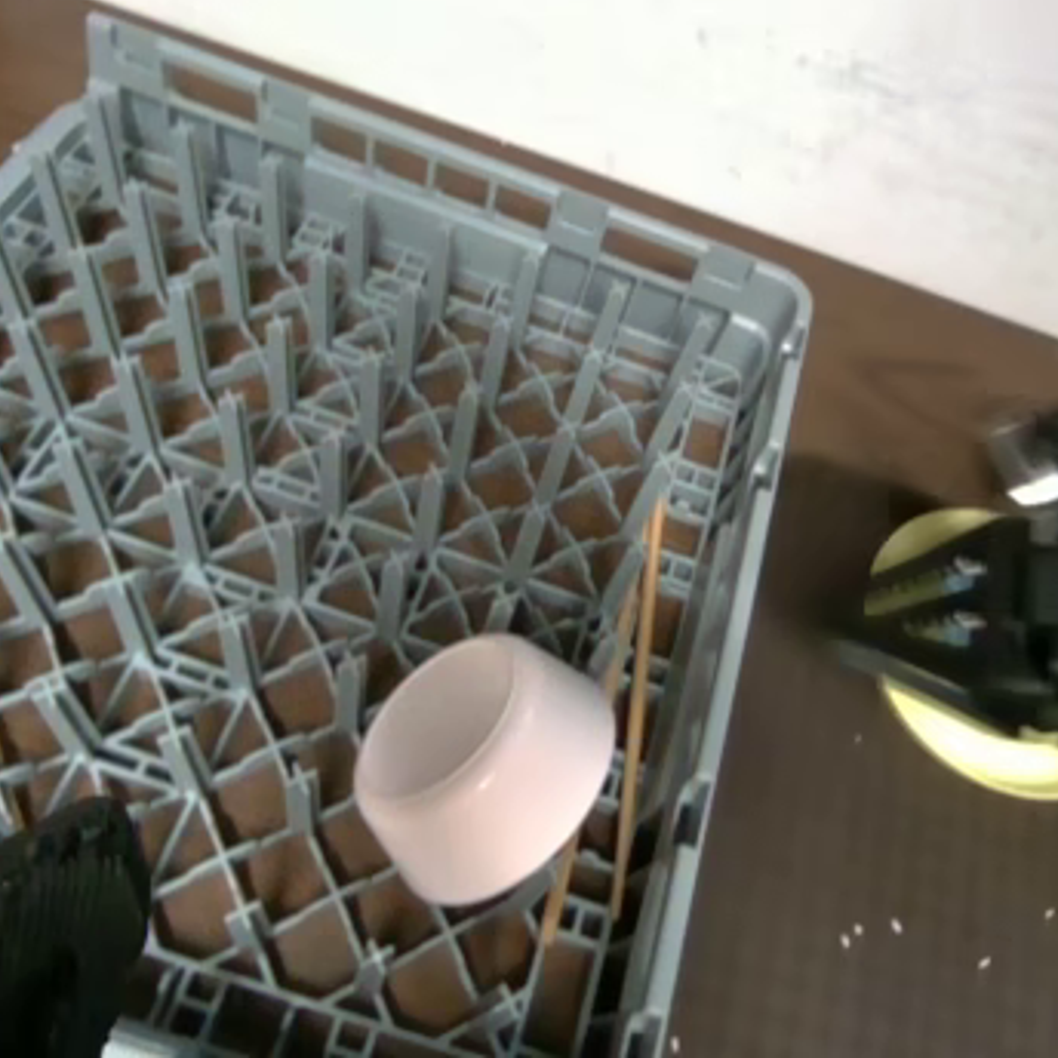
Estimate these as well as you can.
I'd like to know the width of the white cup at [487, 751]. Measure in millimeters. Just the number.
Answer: 106
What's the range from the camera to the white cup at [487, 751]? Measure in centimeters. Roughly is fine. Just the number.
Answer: 39
